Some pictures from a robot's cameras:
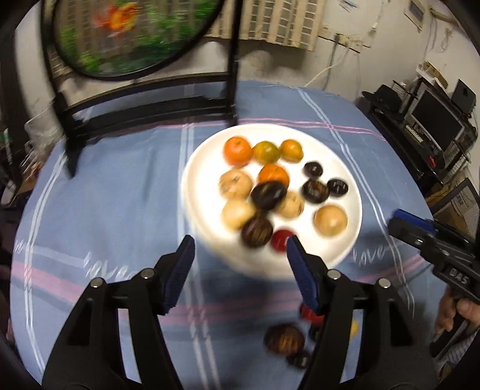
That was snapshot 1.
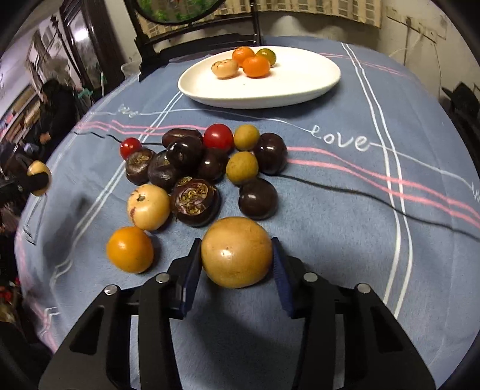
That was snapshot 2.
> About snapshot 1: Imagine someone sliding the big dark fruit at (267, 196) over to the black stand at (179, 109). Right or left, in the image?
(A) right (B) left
B
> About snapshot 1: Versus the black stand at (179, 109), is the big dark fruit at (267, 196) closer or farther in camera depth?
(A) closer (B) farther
A
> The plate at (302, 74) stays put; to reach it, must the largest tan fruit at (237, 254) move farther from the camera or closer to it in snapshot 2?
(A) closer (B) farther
B
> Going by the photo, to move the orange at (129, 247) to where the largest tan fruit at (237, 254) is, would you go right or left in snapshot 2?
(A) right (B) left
A
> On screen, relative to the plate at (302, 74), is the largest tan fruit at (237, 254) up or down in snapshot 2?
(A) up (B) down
B
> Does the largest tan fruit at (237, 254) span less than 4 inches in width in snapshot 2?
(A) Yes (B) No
A
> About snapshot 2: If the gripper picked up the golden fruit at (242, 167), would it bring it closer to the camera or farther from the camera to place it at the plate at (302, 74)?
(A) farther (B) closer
A
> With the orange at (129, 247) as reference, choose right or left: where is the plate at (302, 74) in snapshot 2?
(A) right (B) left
A
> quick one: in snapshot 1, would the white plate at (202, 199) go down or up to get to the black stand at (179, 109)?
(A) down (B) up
B
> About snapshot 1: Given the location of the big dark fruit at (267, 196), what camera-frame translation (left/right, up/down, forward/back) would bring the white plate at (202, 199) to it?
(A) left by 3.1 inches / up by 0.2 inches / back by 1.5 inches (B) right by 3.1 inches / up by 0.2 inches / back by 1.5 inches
B
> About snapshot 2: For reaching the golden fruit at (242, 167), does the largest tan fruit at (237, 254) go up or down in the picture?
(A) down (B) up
B
